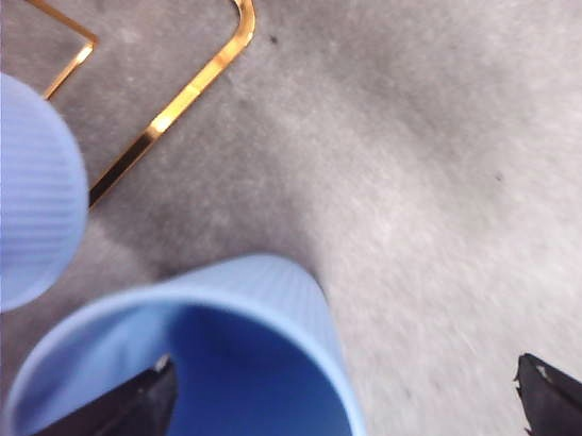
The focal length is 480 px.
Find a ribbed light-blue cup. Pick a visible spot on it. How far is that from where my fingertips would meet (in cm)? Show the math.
Where the fingertips would meet: pixel (352, 371), depth ≈ 12.3 cm
Ribbed light-blue cup: pixel (44, 181), depth ≈ 14.8 cm
Forward = object depth - fingertip depth = 14.8 - 12.3 = 2.5 cm
Right of the fingertips ≈ -9.4 cm
Down from the fingertips ≈ -5.2 cm
Distance = √(forward² + right² + down²) = √(2.5² + (-9.4)² + (-5.2)²) = 11.0 cm
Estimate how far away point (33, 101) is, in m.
0.153
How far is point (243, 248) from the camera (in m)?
0.213
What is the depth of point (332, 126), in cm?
20.4
